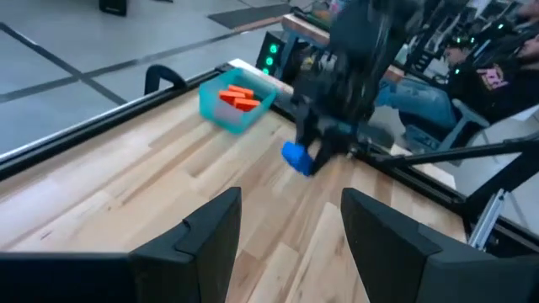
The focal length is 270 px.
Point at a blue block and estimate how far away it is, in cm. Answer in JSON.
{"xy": [295, 152], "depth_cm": 37.2}
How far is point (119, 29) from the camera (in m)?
2.73
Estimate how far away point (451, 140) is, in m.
1.88
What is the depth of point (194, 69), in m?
2.62
